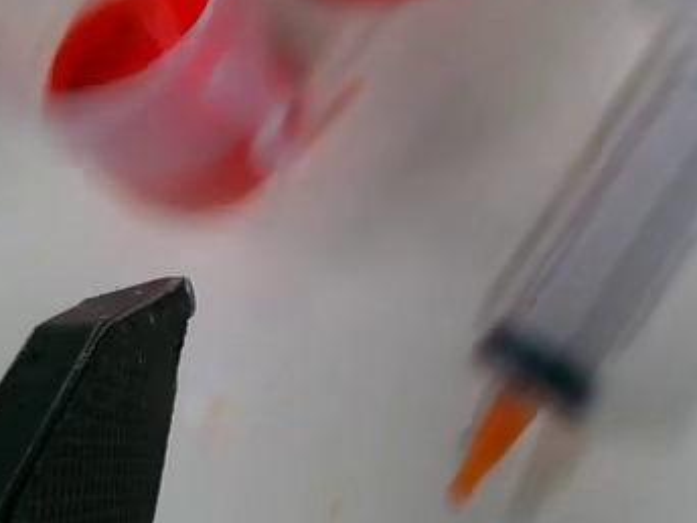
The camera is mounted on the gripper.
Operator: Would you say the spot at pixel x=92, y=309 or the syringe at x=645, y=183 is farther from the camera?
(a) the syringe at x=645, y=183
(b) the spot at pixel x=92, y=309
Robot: a
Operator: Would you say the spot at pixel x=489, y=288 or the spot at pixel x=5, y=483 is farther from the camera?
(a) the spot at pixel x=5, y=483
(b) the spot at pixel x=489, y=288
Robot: b
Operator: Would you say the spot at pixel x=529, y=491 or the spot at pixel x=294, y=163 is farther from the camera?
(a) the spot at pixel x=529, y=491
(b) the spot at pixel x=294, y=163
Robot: b
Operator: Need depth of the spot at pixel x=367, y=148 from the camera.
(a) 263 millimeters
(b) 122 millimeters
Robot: a
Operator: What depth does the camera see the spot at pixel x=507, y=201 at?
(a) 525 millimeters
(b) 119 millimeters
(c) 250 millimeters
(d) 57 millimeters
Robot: c
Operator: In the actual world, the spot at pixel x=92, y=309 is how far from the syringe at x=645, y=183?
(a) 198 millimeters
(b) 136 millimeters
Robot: a
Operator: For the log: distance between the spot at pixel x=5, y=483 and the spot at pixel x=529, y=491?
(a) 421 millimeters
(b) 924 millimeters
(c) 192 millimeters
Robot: c
